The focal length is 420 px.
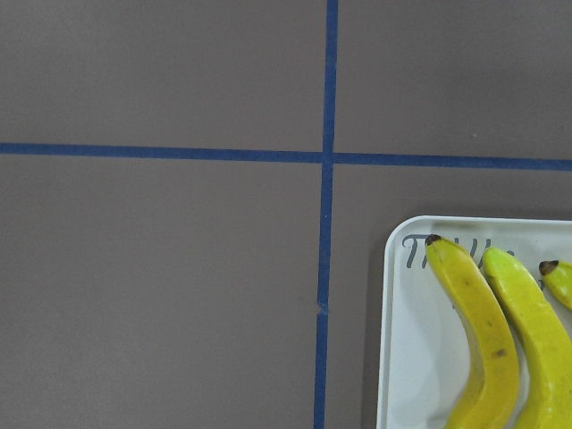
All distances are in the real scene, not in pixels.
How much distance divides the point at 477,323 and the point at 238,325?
20.4 cm

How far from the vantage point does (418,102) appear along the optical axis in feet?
1.189

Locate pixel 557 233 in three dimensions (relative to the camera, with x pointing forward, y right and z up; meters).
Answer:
(0.370, 0.242, -0.015)

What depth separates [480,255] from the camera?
0.371 m

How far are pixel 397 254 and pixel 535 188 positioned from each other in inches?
5.36

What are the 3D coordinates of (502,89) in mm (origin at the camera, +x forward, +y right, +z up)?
(362, 189, 111)

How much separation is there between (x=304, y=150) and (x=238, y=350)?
189 mm

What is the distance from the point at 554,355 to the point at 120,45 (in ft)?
1.499

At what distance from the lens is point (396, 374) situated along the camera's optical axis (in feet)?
1.233

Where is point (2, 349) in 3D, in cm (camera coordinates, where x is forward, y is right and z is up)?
(37.6, -25.8, -12.1)

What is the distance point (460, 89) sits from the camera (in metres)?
0.362

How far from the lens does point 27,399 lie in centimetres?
37.8

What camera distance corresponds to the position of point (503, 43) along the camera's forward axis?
359 mm

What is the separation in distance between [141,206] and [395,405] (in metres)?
0.290

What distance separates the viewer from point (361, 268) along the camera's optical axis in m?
0.372

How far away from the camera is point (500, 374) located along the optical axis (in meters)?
0.347

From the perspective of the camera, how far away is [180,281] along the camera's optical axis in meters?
0.372

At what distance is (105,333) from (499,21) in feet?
1.452
